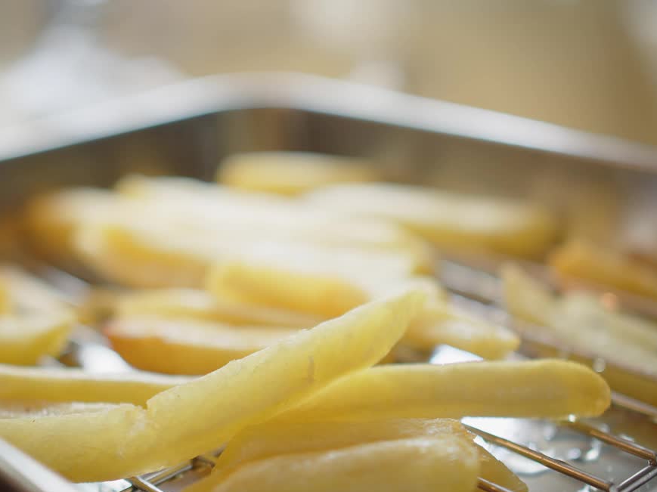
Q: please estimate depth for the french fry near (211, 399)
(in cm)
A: 21.9
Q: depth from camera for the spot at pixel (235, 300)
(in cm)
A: 31.2
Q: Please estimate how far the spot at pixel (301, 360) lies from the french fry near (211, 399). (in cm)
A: 1.6
